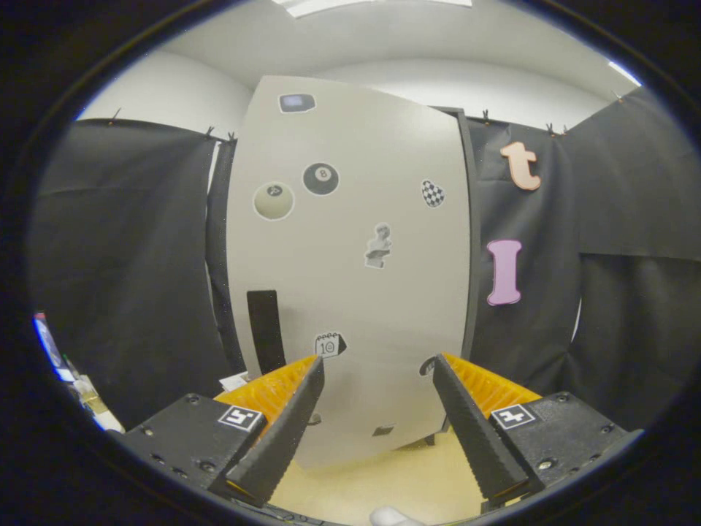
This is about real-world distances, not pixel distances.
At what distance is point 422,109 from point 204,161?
46.51 inches

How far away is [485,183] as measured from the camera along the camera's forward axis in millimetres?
827

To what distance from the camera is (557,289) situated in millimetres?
745

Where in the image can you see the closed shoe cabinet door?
(350, 277)

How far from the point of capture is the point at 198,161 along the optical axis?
942mm

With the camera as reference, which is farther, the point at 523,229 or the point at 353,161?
the point at 523,229

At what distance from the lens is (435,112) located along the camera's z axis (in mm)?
330

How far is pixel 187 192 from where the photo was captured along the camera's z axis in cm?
91.0

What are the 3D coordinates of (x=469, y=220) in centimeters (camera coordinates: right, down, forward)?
(20.9, -8.7, 37.4)

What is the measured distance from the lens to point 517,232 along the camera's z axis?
801 mm

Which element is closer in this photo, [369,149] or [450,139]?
[369,149]

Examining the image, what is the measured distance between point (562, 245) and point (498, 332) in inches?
21.82

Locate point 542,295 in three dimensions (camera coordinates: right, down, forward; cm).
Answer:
(84.8, 16.7, 77.4)

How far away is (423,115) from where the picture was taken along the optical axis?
31.9cm

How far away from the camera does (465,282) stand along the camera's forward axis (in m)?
0.379

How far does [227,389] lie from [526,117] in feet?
6.343

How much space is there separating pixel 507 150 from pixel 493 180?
21.9 centimetres

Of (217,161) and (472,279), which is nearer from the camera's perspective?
(472,279)
